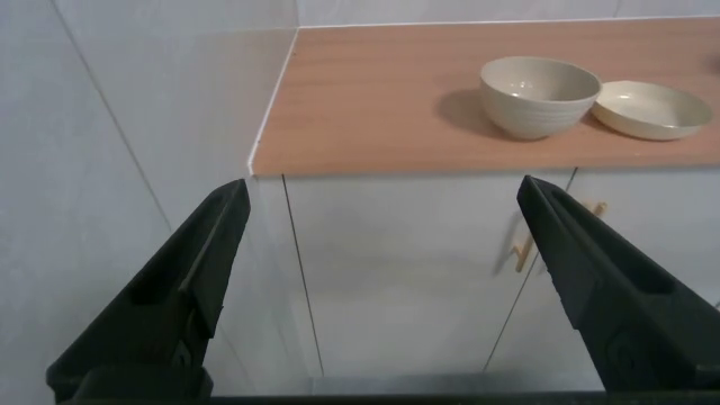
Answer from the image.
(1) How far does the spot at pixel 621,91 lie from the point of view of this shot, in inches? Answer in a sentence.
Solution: The z-distance from the camera to the spot at pixel 621,91 is 20.8 inches.
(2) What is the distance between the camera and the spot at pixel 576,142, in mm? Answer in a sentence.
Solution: The range from the camera to the spot at pixel 576,142 is 460 millimetres.
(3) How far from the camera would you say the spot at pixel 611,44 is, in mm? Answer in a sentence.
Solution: The spot at pixel 611,44 sits 734 millimetres from the camera.
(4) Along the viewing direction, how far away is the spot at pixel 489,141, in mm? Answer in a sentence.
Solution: The depth of the spot at pixel 489,141 is 477 millimetres.
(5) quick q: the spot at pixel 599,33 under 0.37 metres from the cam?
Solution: no
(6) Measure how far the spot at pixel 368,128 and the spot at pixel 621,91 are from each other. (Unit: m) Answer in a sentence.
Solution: The spot at pixel 368,128 and the spot at pixel 621,91 are 0.376 metres apart.
